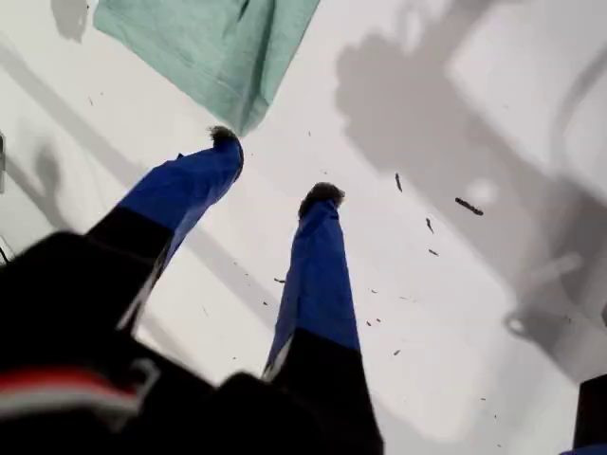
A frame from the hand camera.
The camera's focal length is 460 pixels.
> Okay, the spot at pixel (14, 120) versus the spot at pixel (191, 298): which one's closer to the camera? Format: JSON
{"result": "spot at pixel (191, 298)"}
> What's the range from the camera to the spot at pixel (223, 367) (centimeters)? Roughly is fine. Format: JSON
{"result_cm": 42}
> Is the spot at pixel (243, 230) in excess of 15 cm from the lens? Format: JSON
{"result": true}
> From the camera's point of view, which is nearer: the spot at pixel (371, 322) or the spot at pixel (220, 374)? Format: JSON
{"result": "spot at pixel (371, 322)"}
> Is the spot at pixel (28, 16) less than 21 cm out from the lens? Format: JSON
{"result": false}
